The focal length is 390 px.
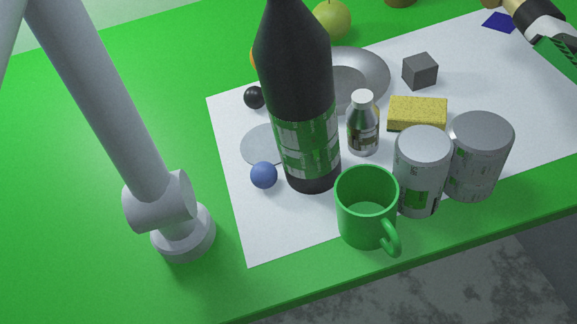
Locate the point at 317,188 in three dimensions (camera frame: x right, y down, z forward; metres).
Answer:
(0.043, 0.039, 0.570)

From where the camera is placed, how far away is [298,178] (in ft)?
1.828

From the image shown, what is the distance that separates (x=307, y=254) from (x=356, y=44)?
0.467m

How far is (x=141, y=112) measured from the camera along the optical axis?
767 mm

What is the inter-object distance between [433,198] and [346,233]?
11.7cm

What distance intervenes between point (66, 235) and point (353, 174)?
45.3 centimetres

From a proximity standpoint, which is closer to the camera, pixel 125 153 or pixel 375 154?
pixel 125 153

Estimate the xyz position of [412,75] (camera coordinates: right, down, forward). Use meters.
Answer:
(0.210, -0.147, 0.662)

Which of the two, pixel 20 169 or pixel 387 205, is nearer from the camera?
pixel 387 205

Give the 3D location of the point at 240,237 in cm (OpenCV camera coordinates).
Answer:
(-6.8, 10.8, 55.6)

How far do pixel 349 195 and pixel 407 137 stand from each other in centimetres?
11.7

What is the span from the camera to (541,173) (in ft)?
1.789

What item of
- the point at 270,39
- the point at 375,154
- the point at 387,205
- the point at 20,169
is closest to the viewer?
the point at 270,39

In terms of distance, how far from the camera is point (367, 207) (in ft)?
1.801

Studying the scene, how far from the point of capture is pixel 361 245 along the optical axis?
0.504 m

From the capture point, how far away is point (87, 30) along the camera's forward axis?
35.7cm

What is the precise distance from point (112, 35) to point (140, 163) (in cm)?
68.6

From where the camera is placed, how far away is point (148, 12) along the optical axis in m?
1.005

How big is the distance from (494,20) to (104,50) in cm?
72.3

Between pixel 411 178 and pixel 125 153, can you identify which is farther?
pixel 411 178

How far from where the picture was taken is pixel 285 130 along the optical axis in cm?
48.1

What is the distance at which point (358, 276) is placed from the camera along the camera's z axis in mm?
495

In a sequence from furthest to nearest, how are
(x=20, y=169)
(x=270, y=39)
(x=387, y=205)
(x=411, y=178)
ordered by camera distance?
(x=20, y=169), (x=387, y=205), (x=411, y=178), (x=270, y=39)
